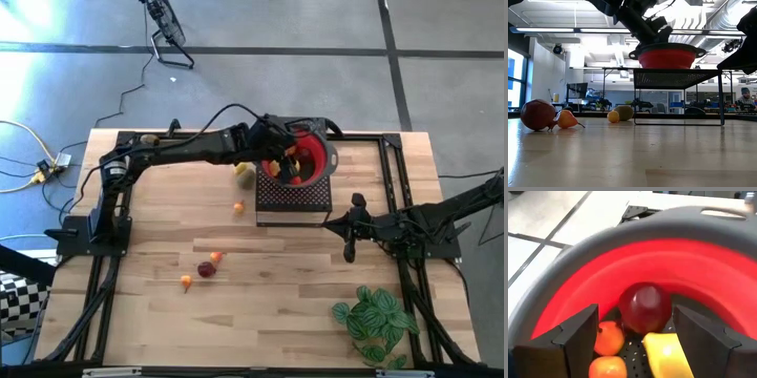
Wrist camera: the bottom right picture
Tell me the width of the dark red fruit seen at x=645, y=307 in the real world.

Roughly 4.6 cm.

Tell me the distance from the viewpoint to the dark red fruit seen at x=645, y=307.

Roughly 14.0 cm.

